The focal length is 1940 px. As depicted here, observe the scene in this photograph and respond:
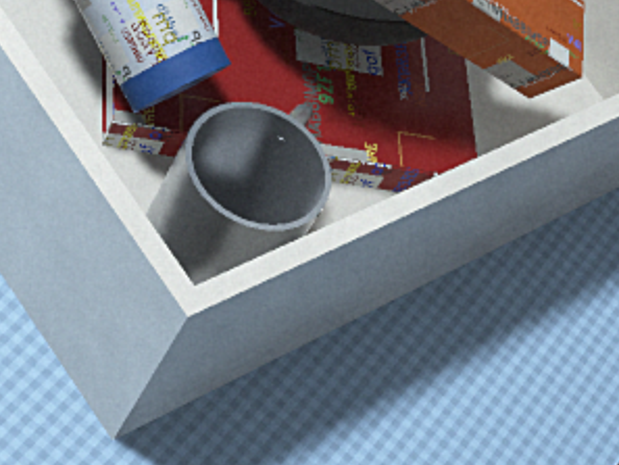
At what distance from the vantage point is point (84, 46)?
103.5cm

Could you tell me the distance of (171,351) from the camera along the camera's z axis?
2.812ft

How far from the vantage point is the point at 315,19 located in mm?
997

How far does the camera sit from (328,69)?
3.464 feet

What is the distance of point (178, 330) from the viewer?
83.8cm

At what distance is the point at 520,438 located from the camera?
1002 millimetres

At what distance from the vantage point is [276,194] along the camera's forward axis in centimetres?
97.3
